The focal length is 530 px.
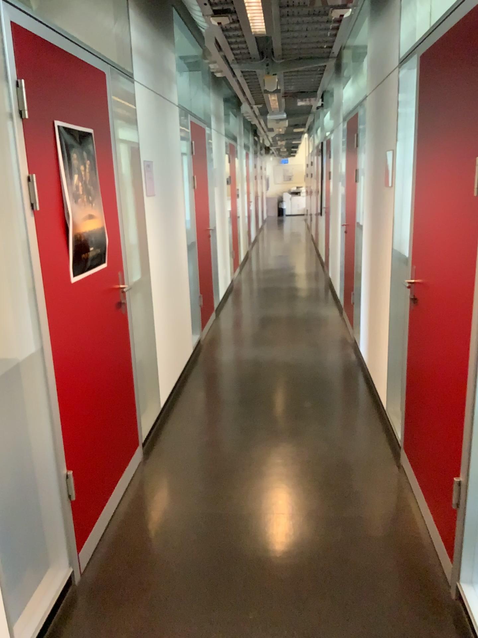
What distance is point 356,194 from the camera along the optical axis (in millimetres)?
4578

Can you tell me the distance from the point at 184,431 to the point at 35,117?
2188mm

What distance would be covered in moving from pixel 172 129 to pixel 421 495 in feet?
10.2

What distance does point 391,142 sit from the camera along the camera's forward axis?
329cm

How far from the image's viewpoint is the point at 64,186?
2.10 meters

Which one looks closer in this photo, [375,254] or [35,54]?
[35,54]

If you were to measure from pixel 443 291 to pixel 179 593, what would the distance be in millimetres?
1590

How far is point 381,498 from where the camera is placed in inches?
104

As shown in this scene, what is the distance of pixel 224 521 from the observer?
252 cm

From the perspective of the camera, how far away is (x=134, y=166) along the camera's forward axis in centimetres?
325

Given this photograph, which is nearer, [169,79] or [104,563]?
[104,563]

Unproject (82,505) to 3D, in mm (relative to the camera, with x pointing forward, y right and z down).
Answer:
(2248, -658, 819)

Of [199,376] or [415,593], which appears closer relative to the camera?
[415,593]

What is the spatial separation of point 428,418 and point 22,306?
169 cm

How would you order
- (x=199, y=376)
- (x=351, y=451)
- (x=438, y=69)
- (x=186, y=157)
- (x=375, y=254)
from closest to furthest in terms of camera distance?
(x=438, y=69), (x=351, y=451), (x=375, y=254), (x=199, y=376), (x=186, y=157)

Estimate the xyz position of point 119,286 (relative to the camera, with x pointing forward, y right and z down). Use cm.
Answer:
(294, -65, -14)

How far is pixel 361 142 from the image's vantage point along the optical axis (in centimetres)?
426

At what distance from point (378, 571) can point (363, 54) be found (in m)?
3.47

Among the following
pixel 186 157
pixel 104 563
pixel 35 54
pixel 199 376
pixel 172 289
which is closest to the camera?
pixel 35 54

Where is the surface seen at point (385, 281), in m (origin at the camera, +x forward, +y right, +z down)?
(3.46, 0.96, -0.20)

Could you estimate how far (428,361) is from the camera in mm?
2324

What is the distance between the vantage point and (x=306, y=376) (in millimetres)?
4305

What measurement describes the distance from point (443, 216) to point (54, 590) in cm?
207
